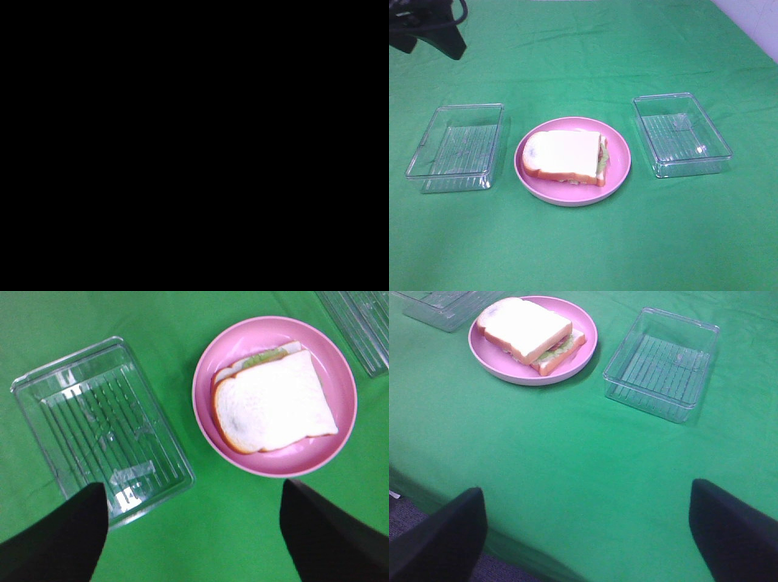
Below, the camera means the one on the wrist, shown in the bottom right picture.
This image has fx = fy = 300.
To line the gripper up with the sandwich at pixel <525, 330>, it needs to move 83 millimeters to the left.
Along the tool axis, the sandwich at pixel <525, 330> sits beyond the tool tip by 411 millimeters.
